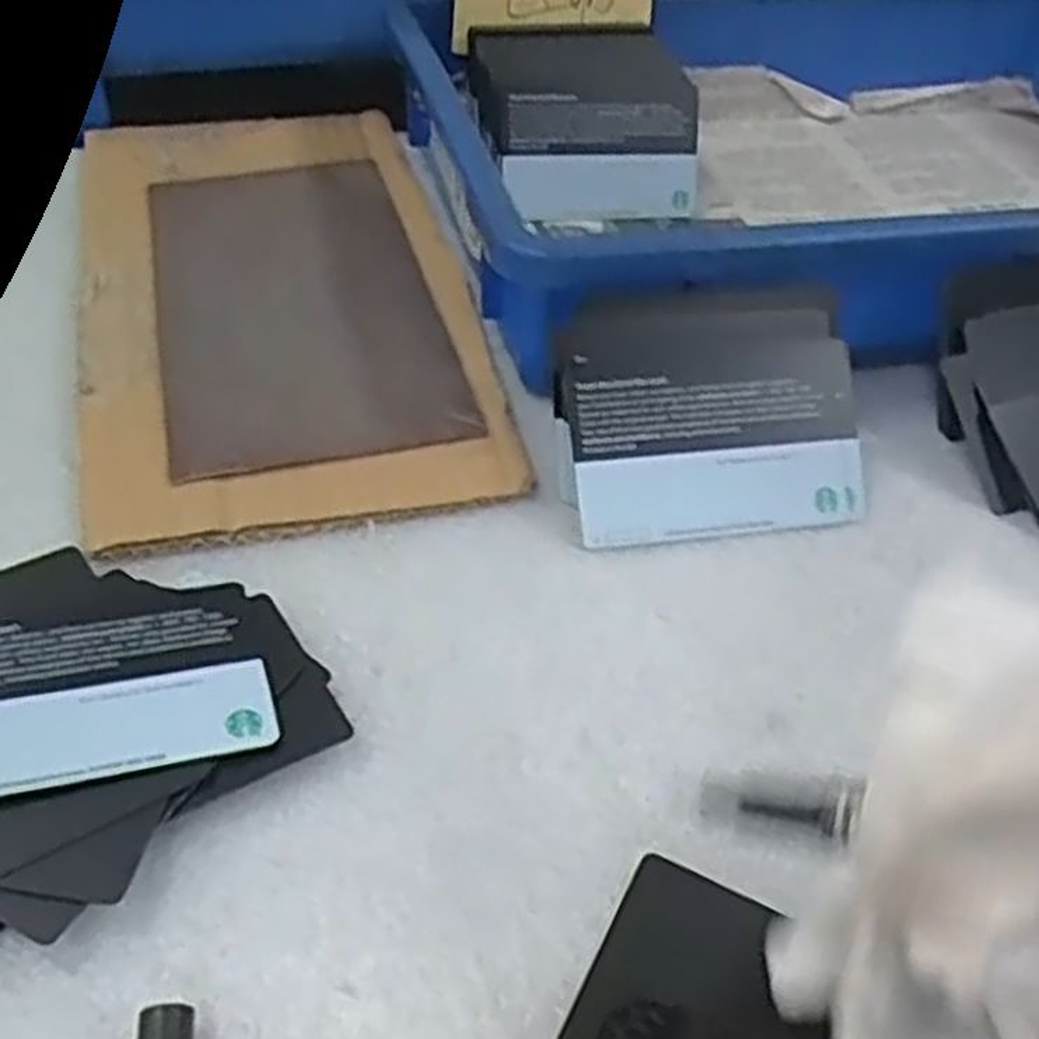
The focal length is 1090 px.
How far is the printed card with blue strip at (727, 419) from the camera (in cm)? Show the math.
Endpoints: (556, 419), (856, 419)
Physical span ≈ 9.2 cm
Span in the image = 856 − 556 = 300 px
Depth = focal length × physical span ÷ span in the image = 1090 × 9.2 ÷ 300 = 33.4 cm
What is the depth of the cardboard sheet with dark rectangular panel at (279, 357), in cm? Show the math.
Endpoints: (78, 466), (532, 466)
Physical span ≈ 16.9 cm
Span in the image = 532 − 78 = 454 px
Depth = focal length × physical span ÷ span in the image = 1090 × 16.9 ÷ 454 = 40.6 cm
